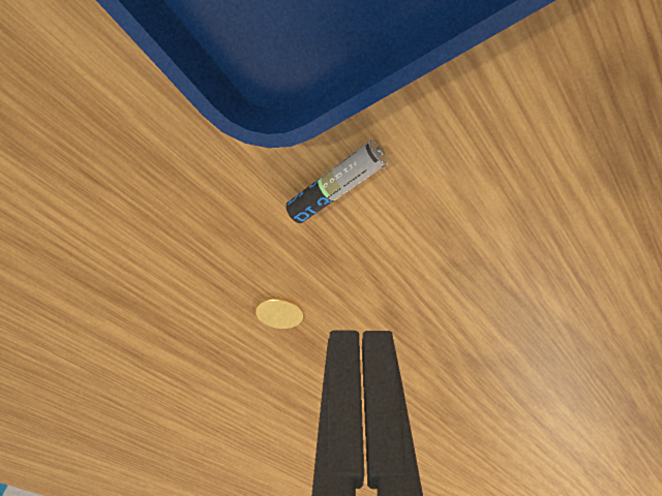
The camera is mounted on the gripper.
Input: How far does the battery near column 337, row 181 lie from the point of view of this shot?
Output: It's about 6.6 inches away.
Input: The spot at column 67, row 89 and the coin near column 279, row 312: which of them is farther from the lens?
Output: The coin near column 279, row 312, it's more distant.
Input: What depth does the camera see the spot at column 259, row 260 at?
Output: The spot at column 259, row 260 sits about 8.5 inches away.
Input: The battery near column 337, row 181 to the spot at column 430, row 367, how far?
Output: Estimated: 6.0 inches.
Input: In this image, is the spot at column 385, row 235 over 20 inches away from the camera? (yes/no)
Output: No
Input: what depth is the spot at column 10, row 482 at
Output: I'd estimate 19.0 inches.
Input: What's the distance between the coin near column 279, row 312 and the spot at column 338, row 212?
Output: Around 3.0 inches.
Input: Would you say the spot at column 609, row 102 or the spot at column 338, row 212 is farther from the camera?
Output: My answer is the spot at column 338, row 212.
